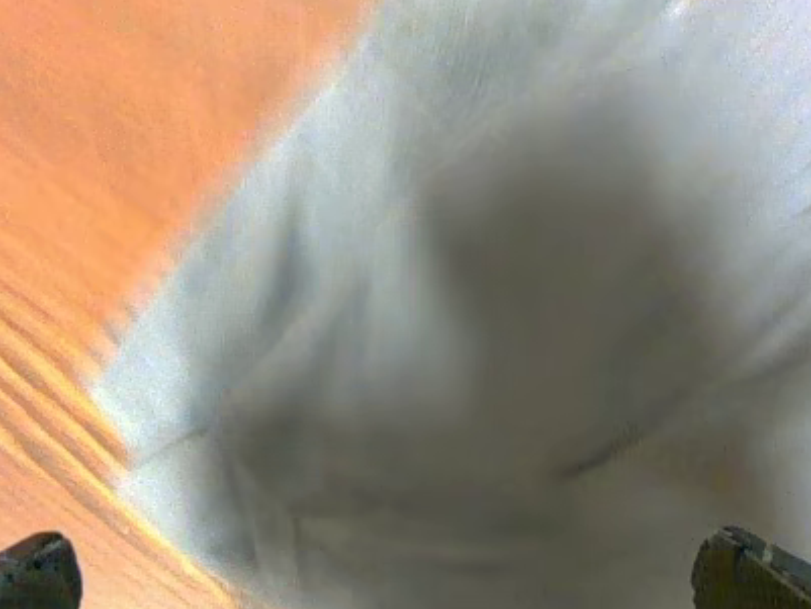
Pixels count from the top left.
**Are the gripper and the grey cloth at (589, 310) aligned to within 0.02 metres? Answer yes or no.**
no

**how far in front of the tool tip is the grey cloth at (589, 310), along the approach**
10.3 centimetres

